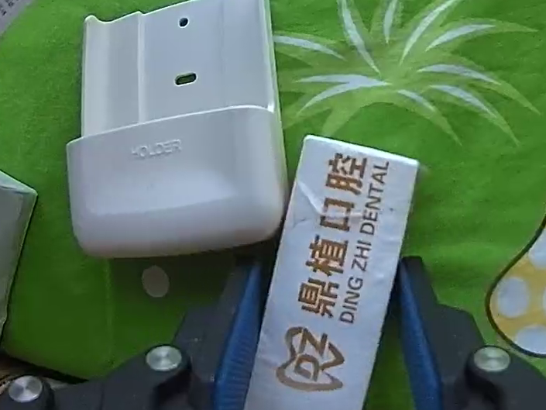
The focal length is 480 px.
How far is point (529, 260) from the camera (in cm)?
12.4
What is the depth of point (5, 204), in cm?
13.1
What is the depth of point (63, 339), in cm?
13.6
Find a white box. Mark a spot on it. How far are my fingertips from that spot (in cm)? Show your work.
Where the fingertips would meet: pixel (334, 275), depth: about 12.9 cm
White box: pixel (338, 258), depth: about 11.5 cm
Ahead = object depth - fingertip depth = 11.5 - 12.9 = -1.4 cm
Right of the fingertips: about 0.1 cm
Down from the fingertips: about -0.8 cm
Total distance = sqrt(ahead^2 + right^2 + down^2) = sqrt((-1.4)^2 + 0.1^2 + (-0.8)^2) = 1.6 cm
